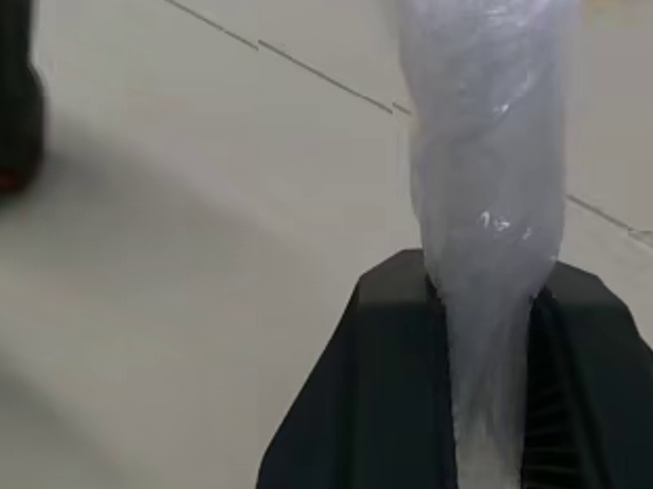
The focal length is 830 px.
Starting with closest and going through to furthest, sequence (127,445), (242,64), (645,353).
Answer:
(645,353)
(127,445)
(242,64)

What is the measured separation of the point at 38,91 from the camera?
0.28 metres

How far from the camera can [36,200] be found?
0.29 meters

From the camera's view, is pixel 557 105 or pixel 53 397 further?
pixel 53 397

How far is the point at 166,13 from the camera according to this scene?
45.9cm

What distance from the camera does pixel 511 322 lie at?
3.08 inches

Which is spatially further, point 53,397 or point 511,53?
point 53,397

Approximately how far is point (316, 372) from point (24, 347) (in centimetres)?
17.5

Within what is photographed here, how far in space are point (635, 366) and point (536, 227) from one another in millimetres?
16

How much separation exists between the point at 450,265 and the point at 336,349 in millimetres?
14

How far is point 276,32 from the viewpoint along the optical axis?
17.79 inches

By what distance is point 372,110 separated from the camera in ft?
1.25

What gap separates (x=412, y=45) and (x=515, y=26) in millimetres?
11

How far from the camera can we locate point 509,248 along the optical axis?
78 mm

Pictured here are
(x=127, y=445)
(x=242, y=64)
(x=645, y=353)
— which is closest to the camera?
(x=645, y=353)

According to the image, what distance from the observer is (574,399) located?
0.07 metres

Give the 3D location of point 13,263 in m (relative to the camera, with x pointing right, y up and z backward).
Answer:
(-0.095, -0.005, -0.260)

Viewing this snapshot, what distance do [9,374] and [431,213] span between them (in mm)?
169

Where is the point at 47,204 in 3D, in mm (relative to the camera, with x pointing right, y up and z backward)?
(-95, 14, -289)

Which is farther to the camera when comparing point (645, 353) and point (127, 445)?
point (127, 445)

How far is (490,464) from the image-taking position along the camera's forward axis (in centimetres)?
8.3

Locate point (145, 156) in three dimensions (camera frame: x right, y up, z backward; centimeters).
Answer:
(-6.9, 3.4, -32.3)
